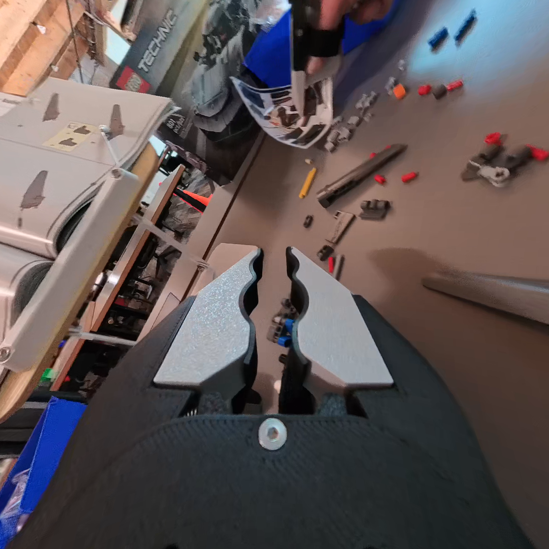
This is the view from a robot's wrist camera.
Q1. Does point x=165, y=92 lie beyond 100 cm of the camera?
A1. No.

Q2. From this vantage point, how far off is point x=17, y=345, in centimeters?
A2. ~19.0 cm.

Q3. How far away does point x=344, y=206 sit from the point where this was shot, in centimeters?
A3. ~23.4 cm.

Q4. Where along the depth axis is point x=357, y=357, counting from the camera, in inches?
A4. ~2.7 in.

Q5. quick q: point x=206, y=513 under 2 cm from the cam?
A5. No.

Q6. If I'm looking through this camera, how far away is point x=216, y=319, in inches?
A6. ~3.3 in.

